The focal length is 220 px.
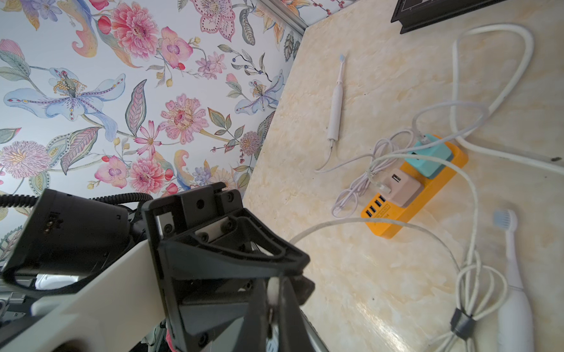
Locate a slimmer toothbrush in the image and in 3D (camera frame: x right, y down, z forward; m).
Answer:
(335, 100), at (0.127, -0.169, 0.516)

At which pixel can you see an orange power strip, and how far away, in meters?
(423,197), 0.314 meters

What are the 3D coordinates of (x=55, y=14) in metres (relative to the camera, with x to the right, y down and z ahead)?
(-0.574, -0.380, 0.504)

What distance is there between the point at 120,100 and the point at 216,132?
11.64 inches

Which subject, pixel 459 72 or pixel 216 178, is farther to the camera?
pixel 216 178

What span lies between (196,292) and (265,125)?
30.55 inches

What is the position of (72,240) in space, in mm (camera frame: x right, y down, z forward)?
(-146, 42, 142)

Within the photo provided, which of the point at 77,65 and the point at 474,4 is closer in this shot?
the point at 474,4

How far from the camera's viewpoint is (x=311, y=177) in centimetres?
54.3

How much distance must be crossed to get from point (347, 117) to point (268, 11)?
0.53 meters

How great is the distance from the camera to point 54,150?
565 mm

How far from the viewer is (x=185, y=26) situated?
647mm

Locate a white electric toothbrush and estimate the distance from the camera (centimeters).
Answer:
(513, 306), 22.7 centimeters

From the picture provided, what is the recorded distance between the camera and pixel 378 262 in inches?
14.09

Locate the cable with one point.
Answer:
[403, 225]

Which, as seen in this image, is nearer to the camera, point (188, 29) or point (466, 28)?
point (466, 28)

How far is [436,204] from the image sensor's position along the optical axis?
315 mm

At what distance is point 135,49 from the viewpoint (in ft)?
1.97

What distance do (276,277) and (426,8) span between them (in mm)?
479

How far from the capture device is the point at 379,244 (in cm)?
36.5

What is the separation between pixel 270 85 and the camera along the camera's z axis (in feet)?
2.73
